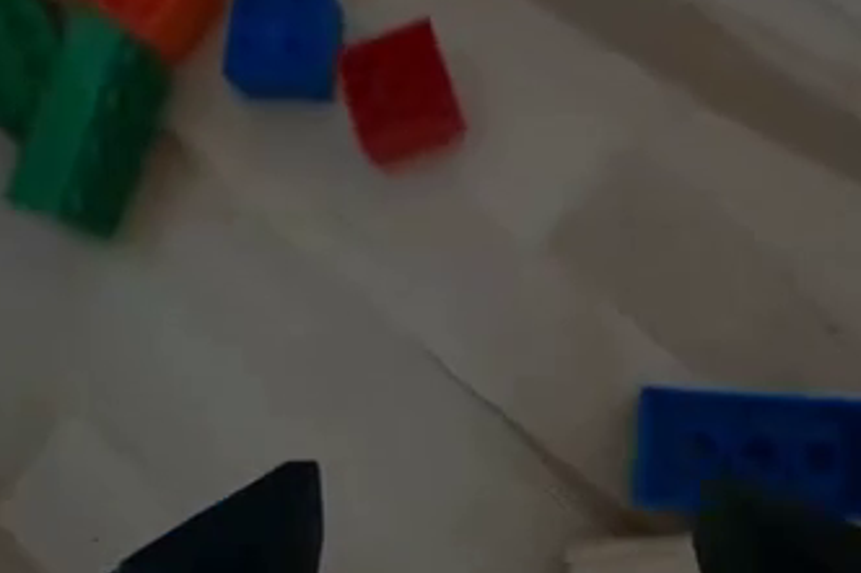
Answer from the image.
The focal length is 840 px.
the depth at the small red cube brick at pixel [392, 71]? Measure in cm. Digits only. 25.7
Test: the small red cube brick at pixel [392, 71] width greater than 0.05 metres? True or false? False.
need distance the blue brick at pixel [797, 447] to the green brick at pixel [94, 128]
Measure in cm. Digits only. 22.6
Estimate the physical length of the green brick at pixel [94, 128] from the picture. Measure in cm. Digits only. 6.1
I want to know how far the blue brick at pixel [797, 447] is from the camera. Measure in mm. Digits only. 226
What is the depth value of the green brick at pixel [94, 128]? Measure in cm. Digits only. 25.8
